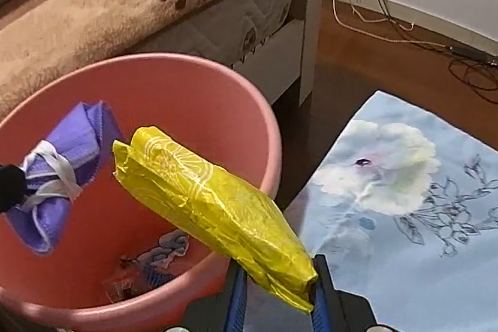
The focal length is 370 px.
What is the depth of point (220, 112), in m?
0.281
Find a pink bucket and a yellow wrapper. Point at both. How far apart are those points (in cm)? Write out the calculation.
Pink bucket: at (197, 99), depth ≈ 29.2 cm
Yellow wrapper: at (214, 205), depth ≈ 11.6 cm
Gap in the image plane ≈ 8.5 cm
Depth gap = 29.2 - 11.6 = 17.6 cm
Total distance = √(gap in the image plane² + depth gap²) = √(8.5² + 17.6²) = 19.5 cm
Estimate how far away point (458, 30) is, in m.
1.357
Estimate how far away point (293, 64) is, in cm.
90.5
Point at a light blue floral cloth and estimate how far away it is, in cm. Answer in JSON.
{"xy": [470, 254], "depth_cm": 21.1}
